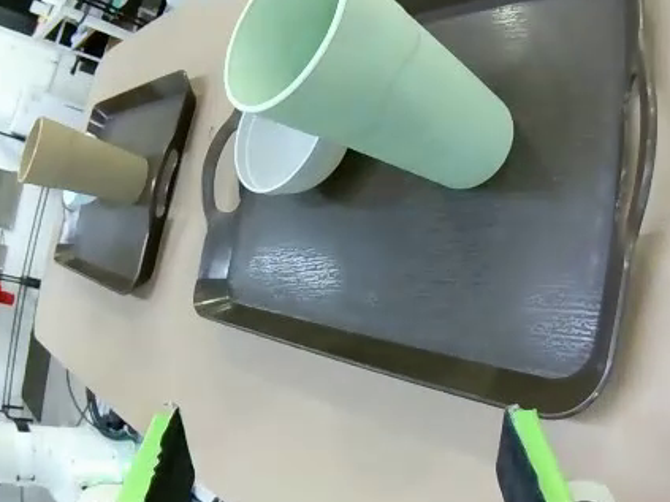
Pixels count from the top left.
The z-distance from the camera to the surface at x=616, y=22 is 300 millimeters.
Of the surface at x=224, y=151 and the surface at x=642, y=174, nearest the camera position is the surface at x=642, y=174.
From the camera's viewpoint, the farther of the surface at x=106, y=56 and the surface at x=624, y=216 is the surface at x=106, y=56.
From the lens, the surface at x=232, y=68 is about 280 millimeters away.
Going straight from the surface at x=639, y=53 to the surface at x=106, y=56 covers 1048 millimeters.
